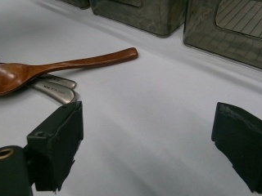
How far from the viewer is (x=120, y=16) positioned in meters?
0.25

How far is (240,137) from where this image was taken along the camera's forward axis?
0.07 meters

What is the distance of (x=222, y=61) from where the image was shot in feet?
0.61

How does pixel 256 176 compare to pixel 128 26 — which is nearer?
pixel 256 176

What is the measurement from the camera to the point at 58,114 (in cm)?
8.2

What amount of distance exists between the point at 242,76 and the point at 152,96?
8.8cm

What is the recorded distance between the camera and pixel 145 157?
131 millimetres

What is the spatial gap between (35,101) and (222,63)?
0.20 meters

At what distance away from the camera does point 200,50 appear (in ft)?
0.66

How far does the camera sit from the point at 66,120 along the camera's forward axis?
77 mm

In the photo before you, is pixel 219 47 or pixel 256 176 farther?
pixel 219 47

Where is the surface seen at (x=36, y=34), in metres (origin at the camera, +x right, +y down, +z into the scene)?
(-0.147, -0.098, 0.273)

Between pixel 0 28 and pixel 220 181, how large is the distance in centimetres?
38.1

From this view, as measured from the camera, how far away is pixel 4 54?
246 millimetres

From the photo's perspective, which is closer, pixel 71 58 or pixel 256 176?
pixel 256 176

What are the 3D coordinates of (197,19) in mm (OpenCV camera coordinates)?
(68, -81, 181)

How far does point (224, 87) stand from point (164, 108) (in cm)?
6.0

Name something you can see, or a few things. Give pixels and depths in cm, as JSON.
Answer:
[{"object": "brown wooden spoon", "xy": [30, 71], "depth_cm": 18.4}]
